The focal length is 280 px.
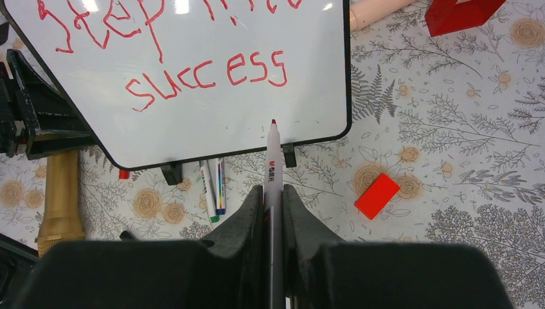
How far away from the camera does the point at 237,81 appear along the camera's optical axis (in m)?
0.28

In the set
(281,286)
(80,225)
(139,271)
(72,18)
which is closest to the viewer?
(139,271)

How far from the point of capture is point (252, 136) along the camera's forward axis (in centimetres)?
32.7

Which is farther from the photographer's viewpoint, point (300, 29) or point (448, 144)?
point (448, 144)

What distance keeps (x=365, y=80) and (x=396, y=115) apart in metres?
0.06

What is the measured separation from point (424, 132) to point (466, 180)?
0.07 metres

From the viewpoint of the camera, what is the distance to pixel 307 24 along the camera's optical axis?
0.25 meters

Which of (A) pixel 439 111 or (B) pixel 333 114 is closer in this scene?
(B) pixel 333 114

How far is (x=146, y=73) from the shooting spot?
0.28 meters

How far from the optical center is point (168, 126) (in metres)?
0.31

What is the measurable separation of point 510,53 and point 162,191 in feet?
1.54

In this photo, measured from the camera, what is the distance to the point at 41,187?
396mm

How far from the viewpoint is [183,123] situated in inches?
12.31

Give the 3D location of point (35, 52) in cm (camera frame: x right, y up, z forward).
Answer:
(-22.7, 9.9, 25.9)

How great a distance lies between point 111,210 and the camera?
37.5 centimetres

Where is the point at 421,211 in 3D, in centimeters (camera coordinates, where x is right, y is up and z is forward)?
(17.0, -6.2, 32.1)

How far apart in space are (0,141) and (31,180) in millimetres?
135
